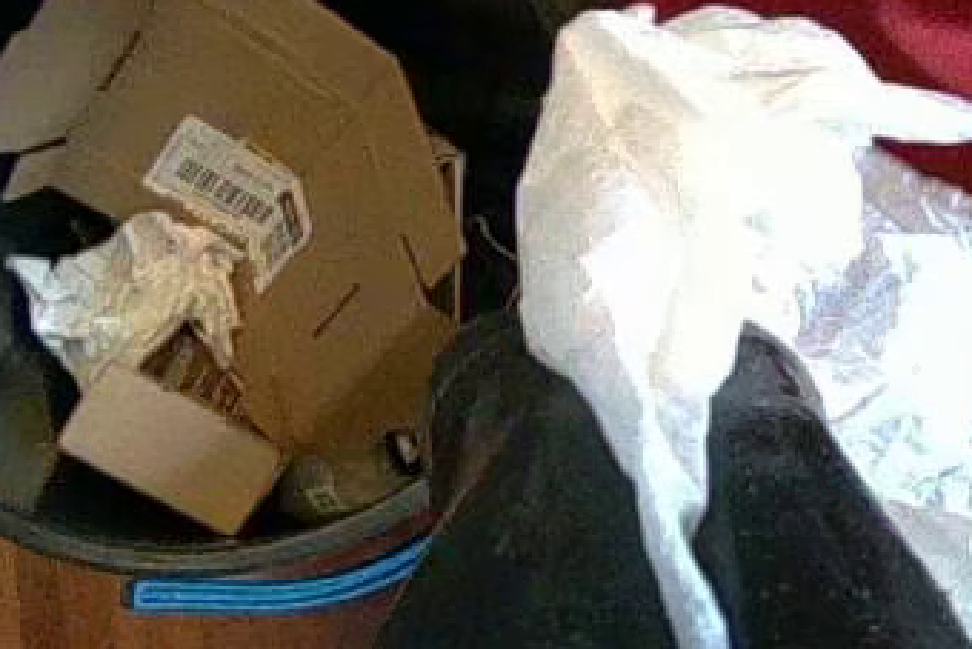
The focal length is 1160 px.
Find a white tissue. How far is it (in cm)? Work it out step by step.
Position in the image: (107, 304)
Opposite edges: (31, 312), (229, 283)
Span in pixels = sqrt((229 - 31)^2 + (312 - 283)^2) = 200 px
Real span: about 9.2 cm
Distance = focal length * real span / span in pixels = 1160 * 9.2 / 200 = 53.4 cm
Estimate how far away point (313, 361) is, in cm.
54.1
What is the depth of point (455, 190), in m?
0.514
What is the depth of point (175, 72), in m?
0.548
